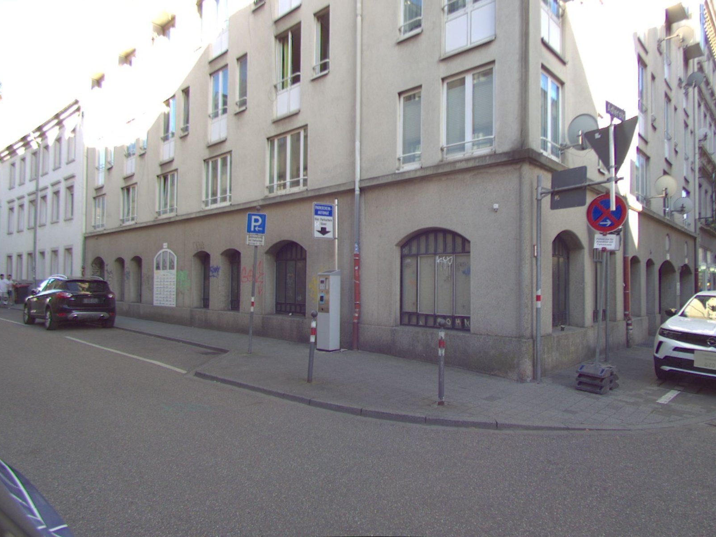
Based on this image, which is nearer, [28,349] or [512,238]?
[512,238]

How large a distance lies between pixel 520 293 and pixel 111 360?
7.94m

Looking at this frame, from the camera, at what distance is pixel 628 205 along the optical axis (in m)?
6.42

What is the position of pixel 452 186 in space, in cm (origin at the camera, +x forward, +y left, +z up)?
(801, -170, 144)

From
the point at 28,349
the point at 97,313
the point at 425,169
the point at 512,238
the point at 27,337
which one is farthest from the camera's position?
the point at 97,313

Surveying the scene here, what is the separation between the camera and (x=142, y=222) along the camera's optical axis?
17.3 m

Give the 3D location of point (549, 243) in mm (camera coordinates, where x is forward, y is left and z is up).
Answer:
(7635, -3336, 431)

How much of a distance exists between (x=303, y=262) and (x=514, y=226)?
5816mm

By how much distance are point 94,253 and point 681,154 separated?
2490cm

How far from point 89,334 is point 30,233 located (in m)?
18.8

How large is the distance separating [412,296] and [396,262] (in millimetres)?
737

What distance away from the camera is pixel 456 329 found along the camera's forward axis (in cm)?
816

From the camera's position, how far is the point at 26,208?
28.5m

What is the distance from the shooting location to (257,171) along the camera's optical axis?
12237 millimetres

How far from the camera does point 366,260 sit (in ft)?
31.0

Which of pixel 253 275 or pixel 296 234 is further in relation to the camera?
pixel 253 275

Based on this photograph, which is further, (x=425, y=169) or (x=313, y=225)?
(x=313, y=225)

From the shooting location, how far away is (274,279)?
12.2 metres

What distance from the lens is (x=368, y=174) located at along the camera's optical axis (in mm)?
9444

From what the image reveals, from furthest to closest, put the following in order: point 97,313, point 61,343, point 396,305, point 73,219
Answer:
point 73,219
point 97,313
point 61,343
point 396,305

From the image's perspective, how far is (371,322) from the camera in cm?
928

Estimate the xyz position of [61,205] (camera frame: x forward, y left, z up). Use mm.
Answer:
(24192, 15611, 3235)

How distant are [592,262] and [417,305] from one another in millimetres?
3852
